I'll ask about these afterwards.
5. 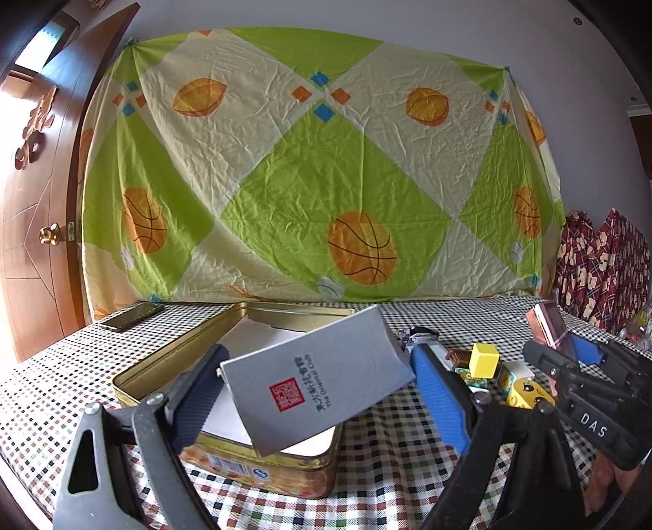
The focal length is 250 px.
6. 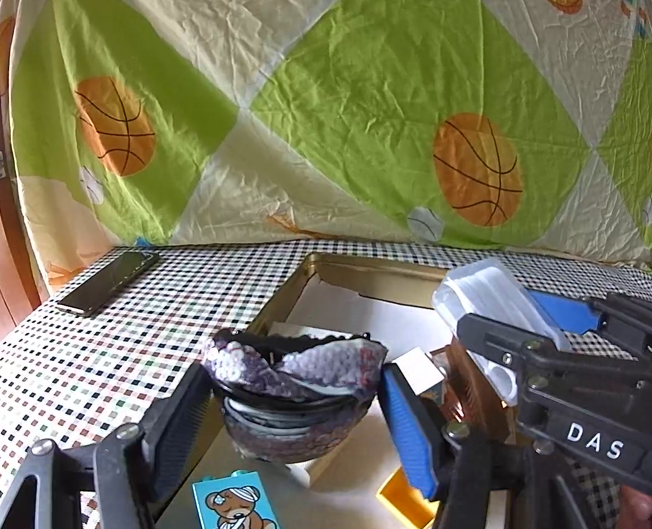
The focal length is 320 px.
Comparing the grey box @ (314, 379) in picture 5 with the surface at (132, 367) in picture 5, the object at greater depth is the surface at (132, 367) in picture 5.
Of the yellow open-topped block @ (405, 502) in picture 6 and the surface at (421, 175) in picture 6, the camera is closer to the yellow open-topped block @ (405, 502) in picture 6.
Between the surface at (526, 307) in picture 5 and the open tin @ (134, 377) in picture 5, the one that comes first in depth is the open tin @ (134, 377) in picture 5.
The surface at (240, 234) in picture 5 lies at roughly 0.516m from the camera.
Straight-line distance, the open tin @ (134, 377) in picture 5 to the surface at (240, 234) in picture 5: 0.387m.
